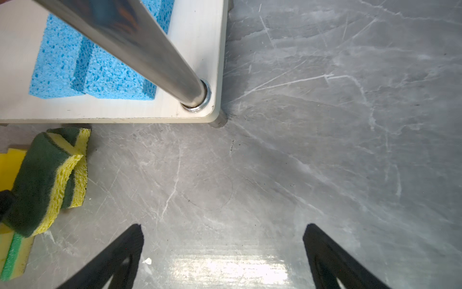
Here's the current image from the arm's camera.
viewer distance to the metal post near (117, 23) (centimeters)	6.8
the blue sponge near (76, 68) left-right relation to gripper	left
the metal post near (117, 23) horizontal side vs hand	left
fingertips to the blue sponge near (76, 68) along approach axis (centimeters)	13.1
